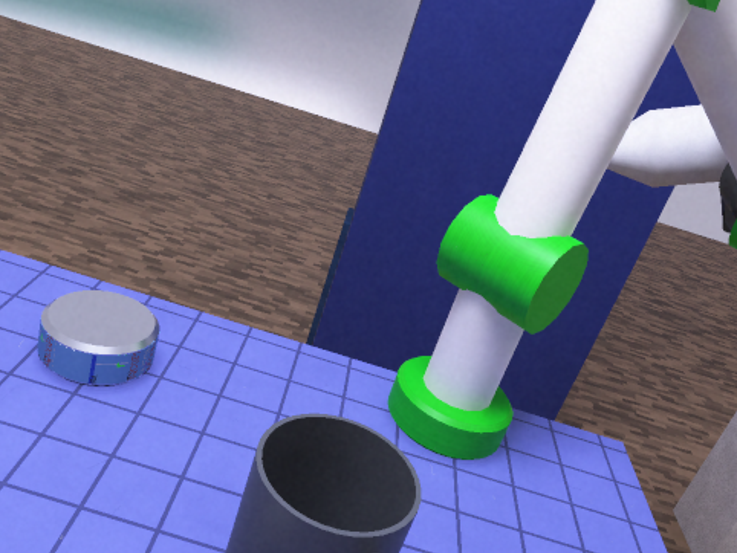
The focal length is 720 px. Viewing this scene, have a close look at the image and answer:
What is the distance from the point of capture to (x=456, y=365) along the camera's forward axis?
0.559 meters

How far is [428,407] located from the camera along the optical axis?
0.559 meters

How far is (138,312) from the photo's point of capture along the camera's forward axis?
550mm

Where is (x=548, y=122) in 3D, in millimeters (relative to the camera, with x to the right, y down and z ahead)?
(123, -106, 501)

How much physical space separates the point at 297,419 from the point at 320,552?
3.23 inches

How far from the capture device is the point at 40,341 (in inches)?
20.14

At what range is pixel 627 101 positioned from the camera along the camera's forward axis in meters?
0.485

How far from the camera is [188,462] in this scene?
476 mm

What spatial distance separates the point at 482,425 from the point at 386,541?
220mm

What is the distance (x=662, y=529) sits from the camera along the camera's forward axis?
1883mm

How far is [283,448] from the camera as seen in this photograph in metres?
0.414

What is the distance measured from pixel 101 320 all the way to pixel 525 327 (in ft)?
1.013

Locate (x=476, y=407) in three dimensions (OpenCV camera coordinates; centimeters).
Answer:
(8.4, 10.3, 57.3)

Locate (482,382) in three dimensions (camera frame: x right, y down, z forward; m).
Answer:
(0.087, 0.082, 0.561)

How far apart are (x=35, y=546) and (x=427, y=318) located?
116.4 centimetres

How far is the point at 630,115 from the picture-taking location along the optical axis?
0.494 m
